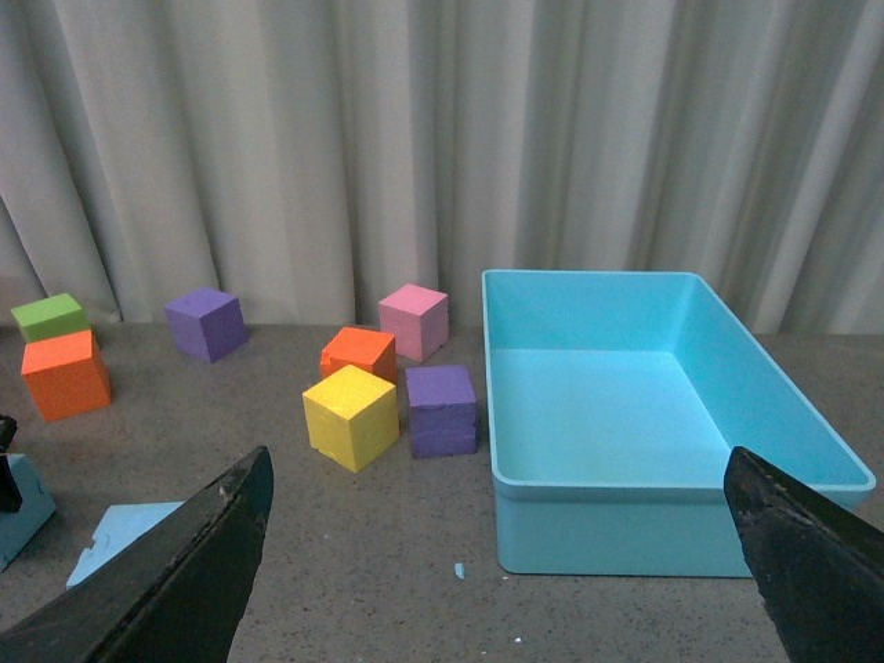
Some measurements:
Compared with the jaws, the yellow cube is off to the left.
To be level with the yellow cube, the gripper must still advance 0.294m.
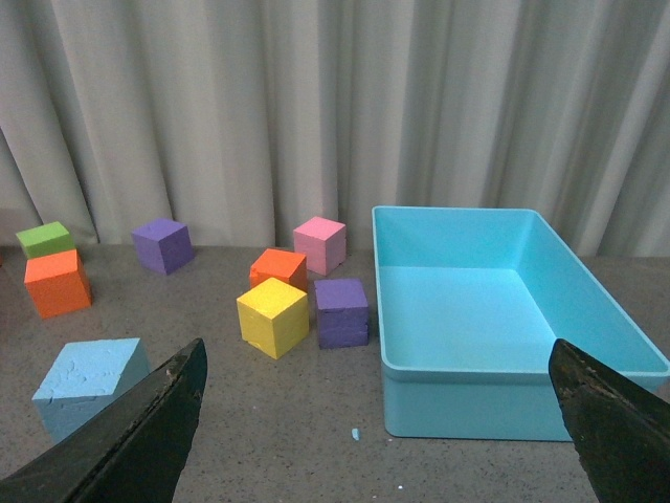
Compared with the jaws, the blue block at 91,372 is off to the left.
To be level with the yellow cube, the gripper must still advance 0.296m.
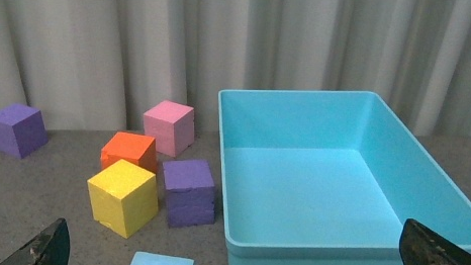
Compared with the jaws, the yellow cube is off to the left.
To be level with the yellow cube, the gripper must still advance 0.303m.
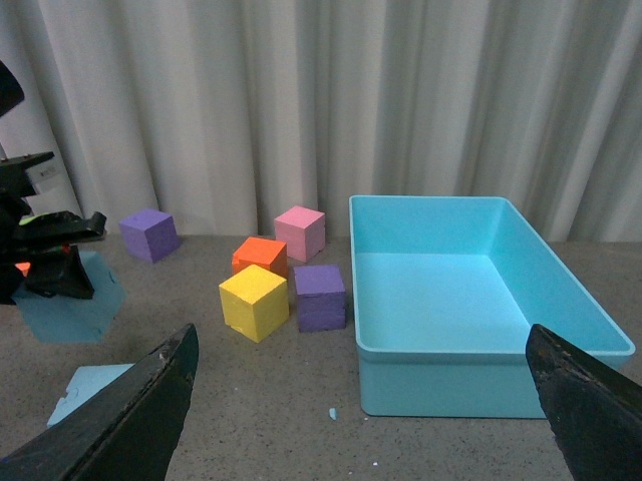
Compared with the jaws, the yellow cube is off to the left.
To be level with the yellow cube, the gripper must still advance 0.300m.
